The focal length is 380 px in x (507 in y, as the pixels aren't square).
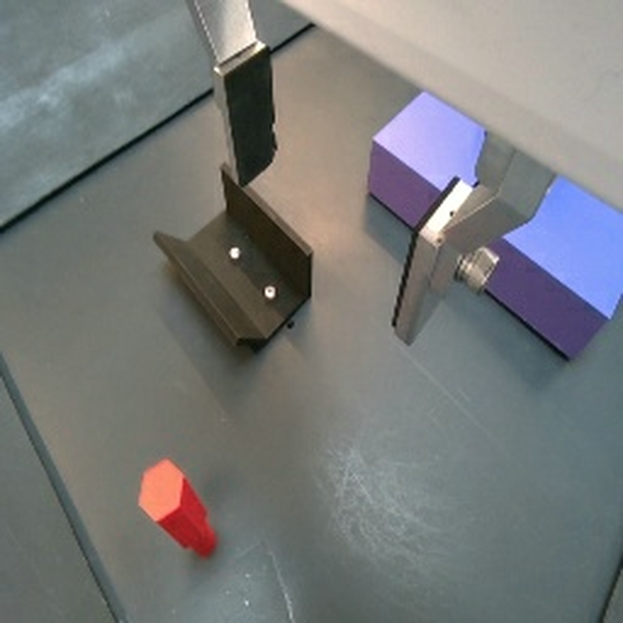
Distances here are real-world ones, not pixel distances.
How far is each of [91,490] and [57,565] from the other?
0.046 meters

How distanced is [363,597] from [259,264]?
8.98 inches

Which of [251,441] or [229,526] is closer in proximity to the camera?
[229,526]

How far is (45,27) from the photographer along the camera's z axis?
407 mm

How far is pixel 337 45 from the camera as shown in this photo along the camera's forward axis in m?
0.551

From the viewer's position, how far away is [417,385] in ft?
1.057

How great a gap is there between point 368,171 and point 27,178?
36.3 centimetres

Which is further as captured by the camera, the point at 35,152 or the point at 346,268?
the point at 35,152

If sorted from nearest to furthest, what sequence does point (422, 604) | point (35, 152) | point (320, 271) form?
point (422, 604)
point (320, 271)
point (35, 152)

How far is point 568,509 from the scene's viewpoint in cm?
27.9

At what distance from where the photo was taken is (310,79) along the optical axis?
51.4cm

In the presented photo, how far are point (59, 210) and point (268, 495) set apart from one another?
12.89 inches

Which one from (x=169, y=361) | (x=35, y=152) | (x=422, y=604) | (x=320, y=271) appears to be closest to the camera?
(x=422, y=604)

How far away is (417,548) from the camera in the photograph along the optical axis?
0.268 meters

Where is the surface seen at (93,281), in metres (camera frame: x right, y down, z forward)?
(-0.206, -0.022, 0.368)

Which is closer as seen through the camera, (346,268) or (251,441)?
(251,441)

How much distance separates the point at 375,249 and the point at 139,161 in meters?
0.284

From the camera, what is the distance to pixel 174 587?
0.845 feet

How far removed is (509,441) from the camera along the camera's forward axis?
0.301 meters

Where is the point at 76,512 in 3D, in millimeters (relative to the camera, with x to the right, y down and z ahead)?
(-168, 112, 278)

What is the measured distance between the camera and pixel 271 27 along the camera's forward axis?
0.539 m

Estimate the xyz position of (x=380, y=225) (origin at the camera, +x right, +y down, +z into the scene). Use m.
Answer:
(0.080, -0.068, 0.400)
